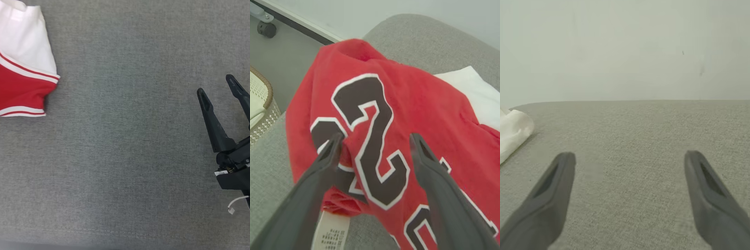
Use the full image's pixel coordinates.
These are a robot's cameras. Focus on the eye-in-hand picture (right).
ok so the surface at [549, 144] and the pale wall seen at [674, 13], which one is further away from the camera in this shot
pale wall seen at [674, 13]

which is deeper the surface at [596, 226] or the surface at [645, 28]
surface at [645, 28]

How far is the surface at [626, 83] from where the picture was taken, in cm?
56.2

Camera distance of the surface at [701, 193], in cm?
8.8

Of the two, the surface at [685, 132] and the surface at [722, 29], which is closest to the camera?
surface at [685, 132]

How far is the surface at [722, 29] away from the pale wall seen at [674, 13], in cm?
8.3

